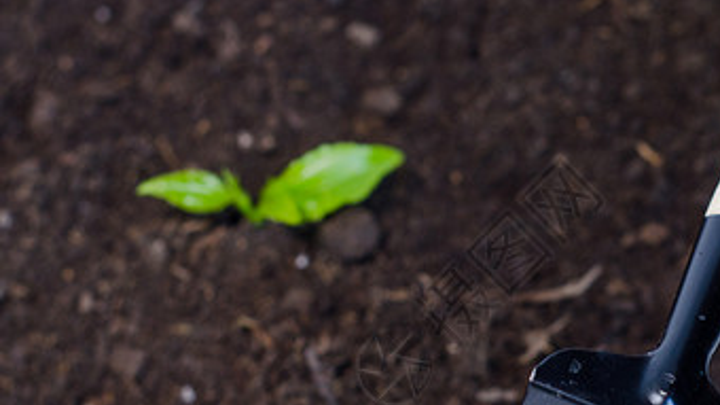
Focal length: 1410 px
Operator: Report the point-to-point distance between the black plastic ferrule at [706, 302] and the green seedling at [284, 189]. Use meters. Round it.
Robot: 0.12
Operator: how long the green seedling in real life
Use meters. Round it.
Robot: 0.06
